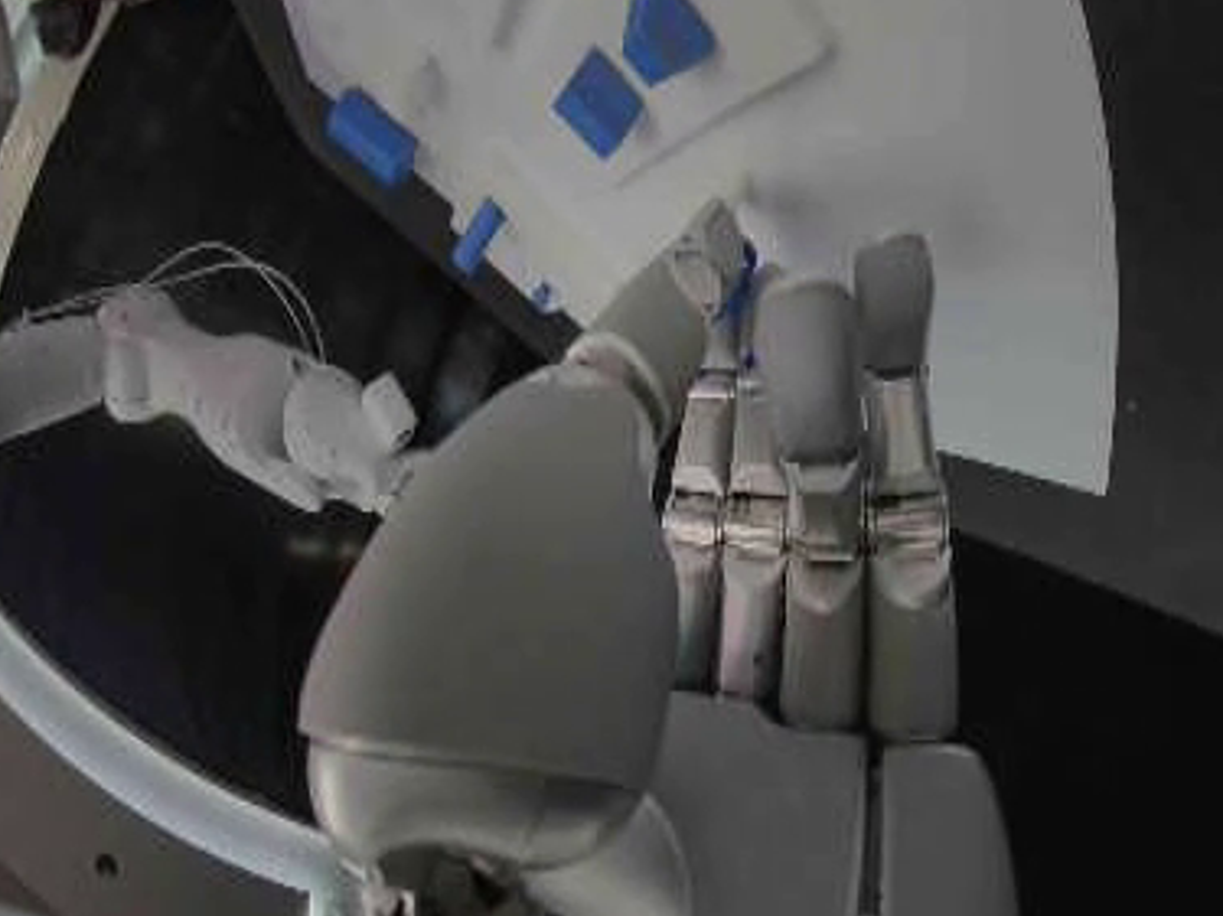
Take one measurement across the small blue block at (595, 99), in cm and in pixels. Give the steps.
Actual span ≈ 2.1 cm
Edge pixels: (571, 75), (629, 133)
Apparent span = √((629 - 571)² + (133 - 75)²) = 82 px
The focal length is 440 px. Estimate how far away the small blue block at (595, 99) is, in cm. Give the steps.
Depth = focal length × actual span / apparent span = 440 × 2.1 / 82 = 11.3 cm
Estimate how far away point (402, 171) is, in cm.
25.4
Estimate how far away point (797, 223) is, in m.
0.132
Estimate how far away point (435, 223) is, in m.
0.419
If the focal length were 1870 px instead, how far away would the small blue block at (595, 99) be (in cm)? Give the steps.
Depth = focal length × actual span / apparent span = 1870 × 2.1 / 82 = 47.9 cm
